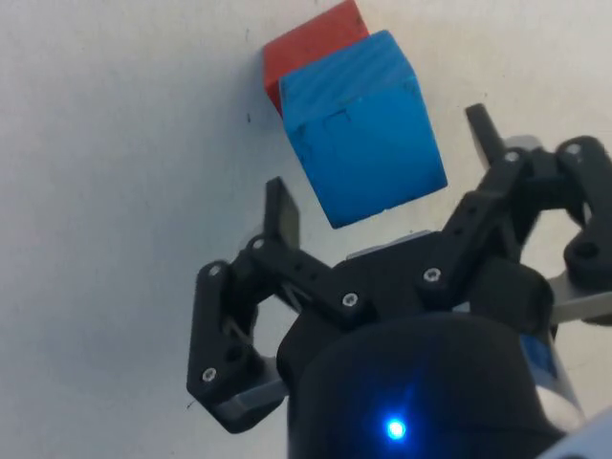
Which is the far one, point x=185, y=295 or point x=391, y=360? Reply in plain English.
That would be point x=185, y=295.

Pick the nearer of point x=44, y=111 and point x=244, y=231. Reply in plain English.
Point x=44, y=111 is nearer.

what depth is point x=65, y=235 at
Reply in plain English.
Its depth is about 0.350 metres.

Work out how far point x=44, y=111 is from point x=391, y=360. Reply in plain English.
Close to 0.257 metres.

